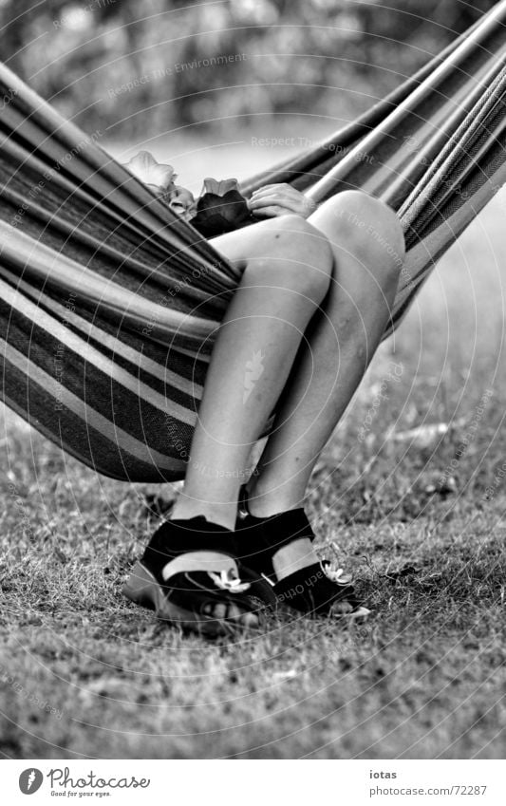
(1) I'd like to know which is nearer the camera: point x=158, y=507 or the sandal sole seen at x=172, y=611.
Solution: sandal sole seen at x=172, y=611
(2) how far between the sandal sole seen at x=172, y=611 and point x=367, y=268
I need it in m. Number only.
Solution: 0.39
(3) what is distance of point x=328, y=214 to the camera
I need it in m. Number only.
Solution: 1.43
(4) Point x=158, y=507 and point x=328, y=214: distance? I need it in m. Number only.
Solution: 0.56
(5) Say the depth of point x=200, y=459. I need it in m. Number only.
Solution: 1.36
(6) Report the depth value at point x=367, y=268. I need it in m. Number only.
Solution: 1.42
